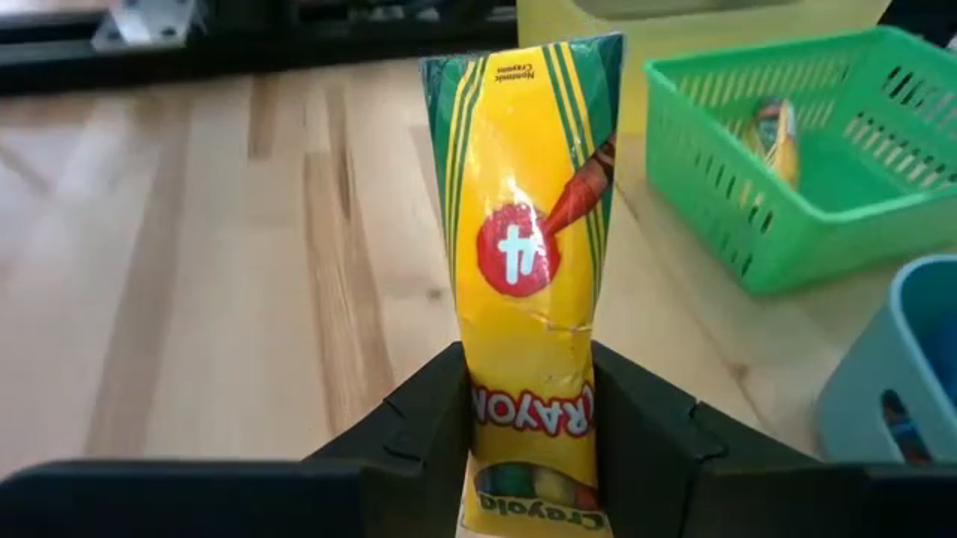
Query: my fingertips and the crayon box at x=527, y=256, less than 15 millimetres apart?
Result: No.
